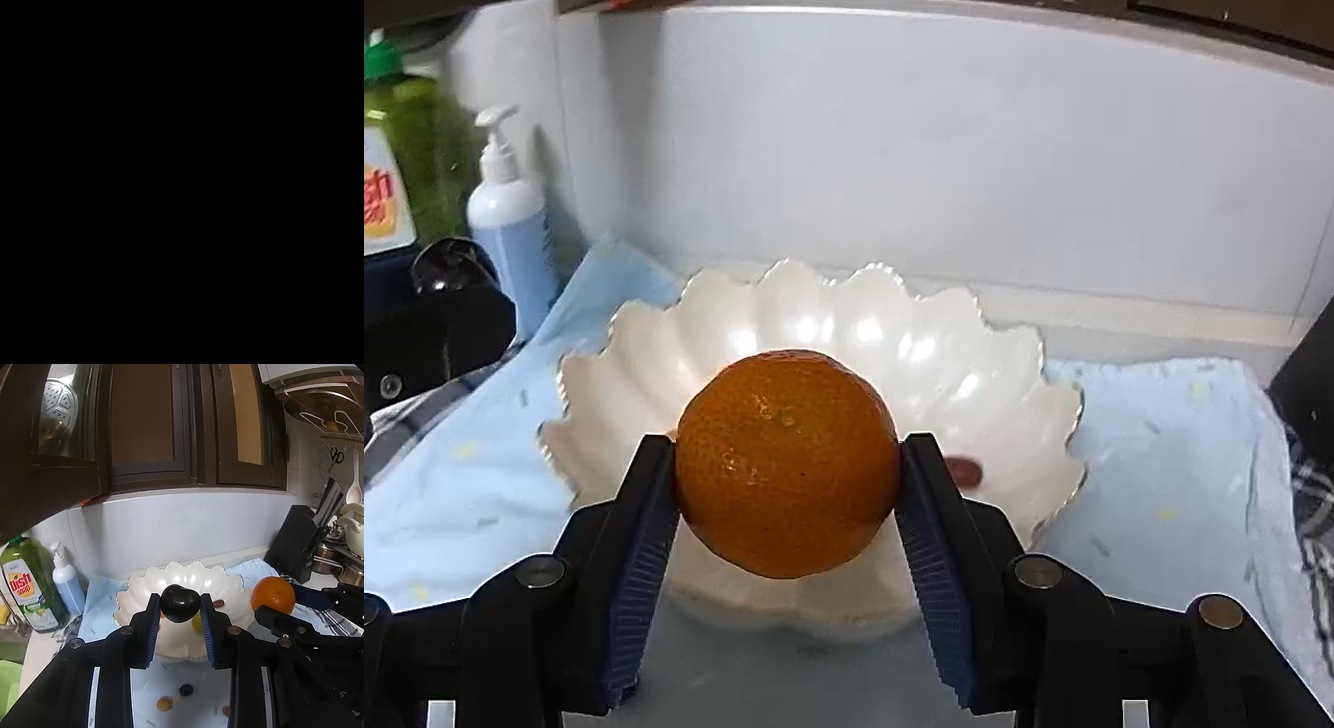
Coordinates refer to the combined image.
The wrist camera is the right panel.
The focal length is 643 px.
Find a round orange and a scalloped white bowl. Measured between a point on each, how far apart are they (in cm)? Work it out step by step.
Round orange: at (786, 461), depth: about 10.5 cm
Scalloped white bowl: at (1017, 393), depth: about 35.7 cm
Offset across the image: about 14.1 cm
Depth offset = 35.7 - 10.5 = 25.2 cm
Straight-line distance = sqrt(offset across the image^2 + depth offset^2) = sqrt(14.1^2 + 25.2^2) = 28.9 cm
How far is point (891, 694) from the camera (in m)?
0.237
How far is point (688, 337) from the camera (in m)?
0.427
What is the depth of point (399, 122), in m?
0.379
